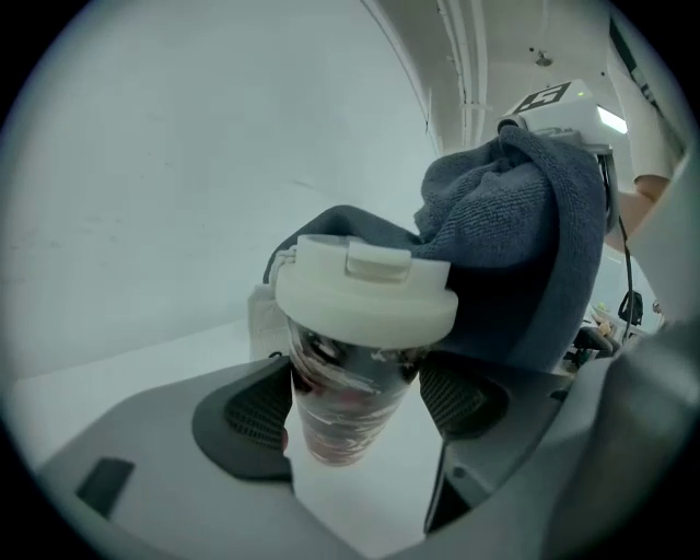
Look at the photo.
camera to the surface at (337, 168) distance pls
48.5 centimeters
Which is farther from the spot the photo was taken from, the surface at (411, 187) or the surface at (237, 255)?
the surface at (411, 187)
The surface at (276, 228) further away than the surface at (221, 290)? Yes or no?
yes
